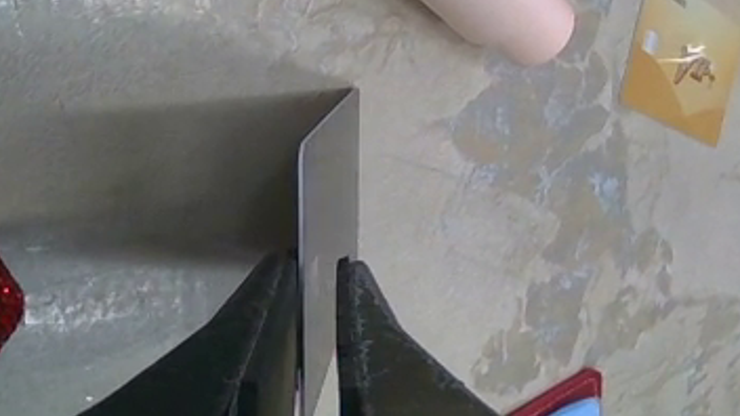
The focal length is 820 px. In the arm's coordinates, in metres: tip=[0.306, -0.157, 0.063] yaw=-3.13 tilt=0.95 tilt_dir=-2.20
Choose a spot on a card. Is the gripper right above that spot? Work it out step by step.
Card: at (686, 45)
Where the gripper would land: (176, 219)
Gap right in the image ≈ 0.228 m
Gap up in the image ≈ 0.037 m
Image right, in the arm's axes = (cos(yaw), sin(yaw)) = (cos(-3.13), sin(-3.13)) = (-1.000, -0.012)
Image up, in the arm's axes = (-sin(yaw), cos(yaw)) = (0.012, -1.000)
Move = gap right × image right + gap up × image up = 0.228 × (-1.000, -0.012) + 0.037 × (0.012, -1.000) = (-0.228, -0.040) m
Goal = tip + move = (0.306, -0.157) + (-0.228, -0.040) = (0.078, -0.197) m
Distance to move = √((-0.228)² + (-0.040)²) = 0.231 m
Lined up (within 0.02 m)? 0.231 ≥ 0.02, so no
